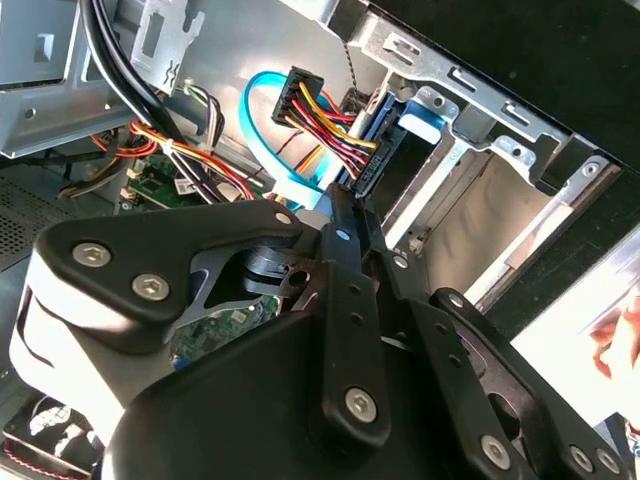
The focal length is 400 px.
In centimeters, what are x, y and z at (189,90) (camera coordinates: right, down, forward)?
(-9.2, -10.5, 28.0)

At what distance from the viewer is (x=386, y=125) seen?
15.6 cm

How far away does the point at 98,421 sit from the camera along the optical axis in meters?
0.07

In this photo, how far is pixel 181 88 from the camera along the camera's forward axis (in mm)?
281

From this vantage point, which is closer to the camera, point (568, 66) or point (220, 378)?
point (220, 378)

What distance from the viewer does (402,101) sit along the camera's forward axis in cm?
15.0

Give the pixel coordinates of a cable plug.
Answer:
[301,100]

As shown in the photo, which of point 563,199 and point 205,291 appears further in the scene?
point 563,199

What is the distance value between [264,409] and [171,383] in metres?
0.01

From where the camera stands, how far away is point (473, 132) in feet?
0.51

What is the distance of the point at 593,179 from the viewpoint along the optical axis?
140 millimetres

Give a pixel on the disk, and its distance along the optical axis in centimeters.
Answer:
(420, 112), 14.7 centimeters

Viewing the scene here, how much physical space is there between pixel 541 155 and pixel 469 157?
0.540ft

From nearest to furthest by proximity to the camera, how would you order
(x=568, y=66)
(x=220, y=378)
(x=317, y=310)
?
(x=220, y=378) → (x=317, y=310) → (x=568, y=66)

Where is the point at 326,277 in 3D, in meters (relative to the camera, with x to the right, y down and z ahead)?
(0.002, 0.010, 0.096)

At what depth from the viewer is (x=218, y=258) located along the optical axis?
9.4cm

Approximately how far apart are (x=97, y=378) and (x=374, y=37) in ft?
0.41

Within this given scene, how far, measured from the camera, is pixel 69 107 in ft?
0.74

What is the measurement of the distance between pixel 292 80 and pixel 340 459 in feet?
0.46
